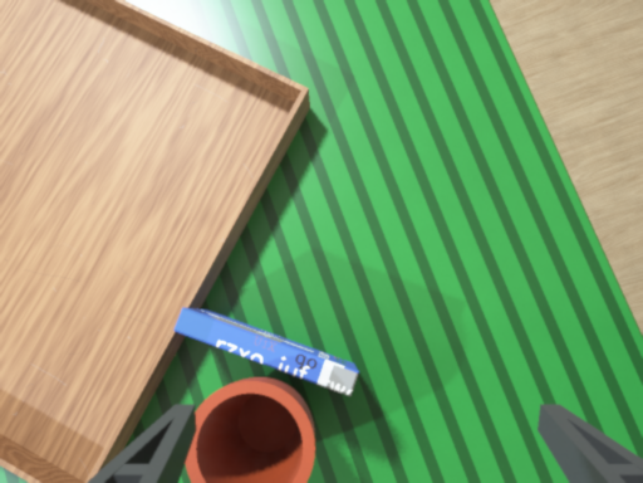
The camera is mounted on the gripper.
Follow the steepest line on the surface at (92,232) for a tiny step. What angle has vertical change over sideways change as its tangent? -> about 0°
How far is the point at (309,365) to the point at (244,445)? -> about 7 cm
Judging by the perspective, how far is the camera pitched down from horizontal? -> about 81°
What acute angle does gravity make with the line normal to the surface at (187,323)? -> about 0°
